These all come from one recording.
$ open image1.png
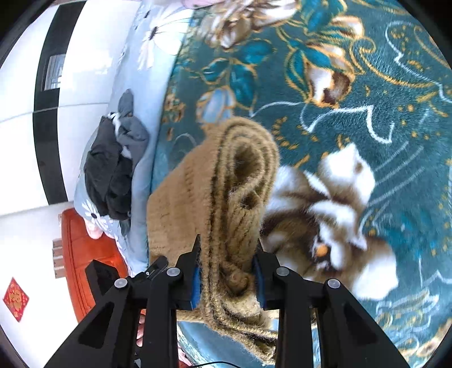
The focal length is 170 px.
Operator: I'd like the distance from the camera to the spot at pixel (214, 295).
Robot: About 92 mm
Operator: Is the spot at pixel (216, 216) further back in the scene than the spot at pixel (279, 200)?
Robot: No
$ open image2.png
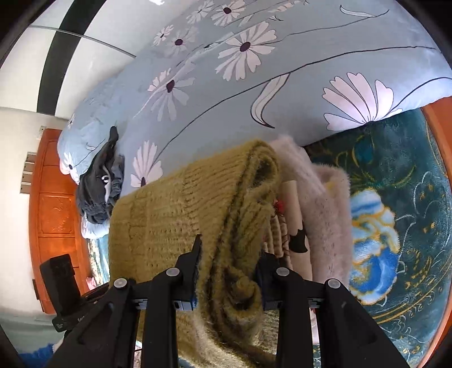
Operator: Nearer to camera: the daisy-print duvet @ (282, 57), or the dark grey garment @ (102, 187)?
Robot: The daisy-print duvet
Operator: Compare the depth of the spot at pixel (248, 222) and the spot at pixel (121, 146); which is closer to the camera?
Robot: The spot at pixel (248, 222)
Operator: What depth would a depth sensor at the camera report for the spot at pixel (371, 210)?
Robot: About 165 mm
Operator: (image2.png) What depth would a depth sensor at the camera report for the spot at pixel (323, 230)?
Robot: About 124 mm
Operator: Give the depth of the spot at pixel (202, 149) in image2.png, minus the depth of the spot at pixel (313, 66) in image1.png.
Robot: 176 mm
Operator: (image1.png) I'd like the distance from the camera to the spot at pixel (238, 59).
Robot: About 155 mm
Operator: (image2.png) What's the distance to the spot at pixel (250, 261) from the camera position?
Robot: About 84 mm
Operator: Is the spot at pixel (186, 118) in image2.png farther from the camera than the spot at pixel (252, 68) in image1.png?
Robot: Yes
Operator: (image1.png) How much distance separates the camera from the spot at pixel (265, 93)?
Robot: About 142 mm
